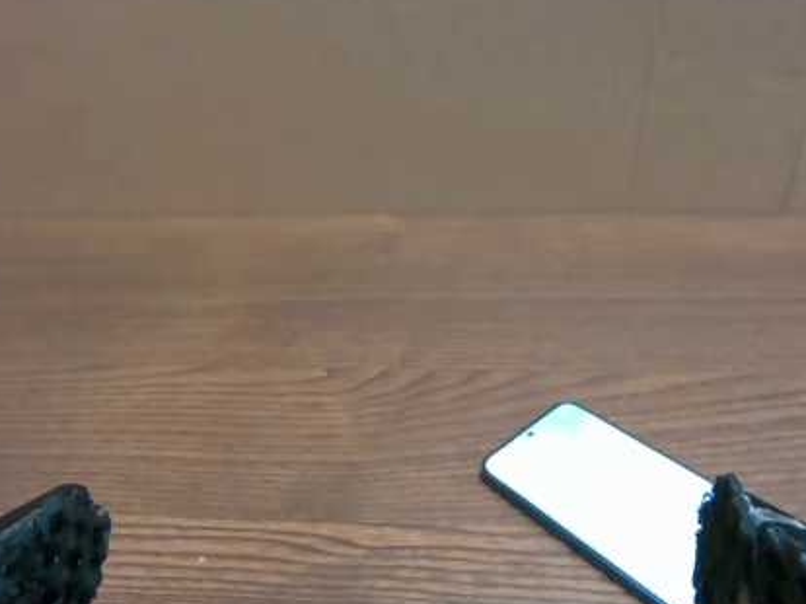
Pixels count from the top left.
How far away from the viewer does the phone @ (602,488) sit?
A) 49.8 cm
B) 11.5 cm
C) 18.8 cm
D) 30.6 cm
D)
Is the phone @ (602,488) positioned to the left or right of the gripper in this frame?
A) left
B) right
B)
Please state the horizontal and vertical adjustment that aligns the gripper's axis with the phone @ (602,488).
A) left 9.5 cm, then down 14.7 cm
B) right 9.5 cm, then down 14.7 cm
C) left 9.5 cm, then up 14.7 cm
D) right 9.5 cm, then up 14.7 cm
B)
